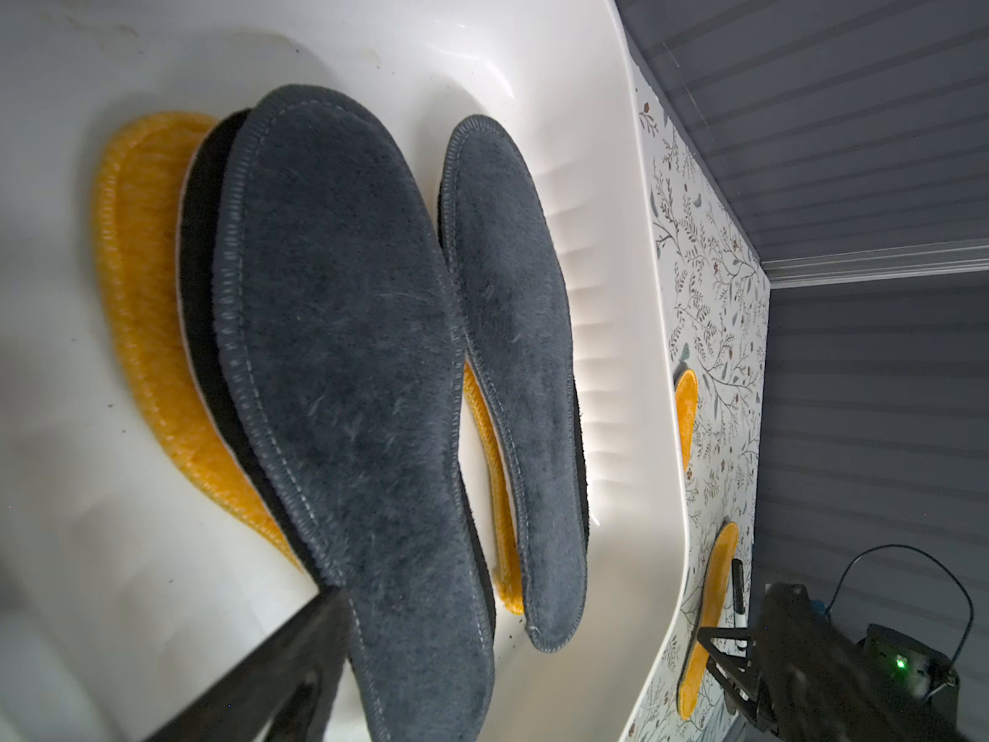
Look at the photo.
| the orange-yellow insole at column 151, row 148 lateral displacement | 11.5 centimeters to the left. |
| axial distance tip to the orange-yellow insole at column 151, row 148 | 7.1 centimeters. |
